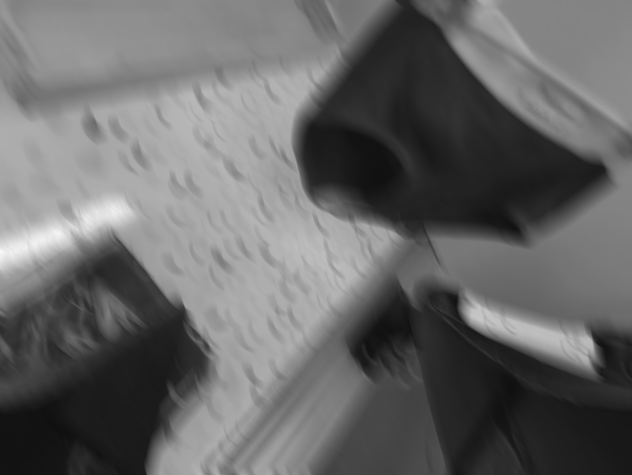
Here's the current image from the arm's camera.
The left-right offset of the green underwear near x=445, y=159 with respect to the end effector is 11.8 centimetres right.
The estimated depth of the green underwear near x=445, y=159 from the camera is 34.1 centimetres.
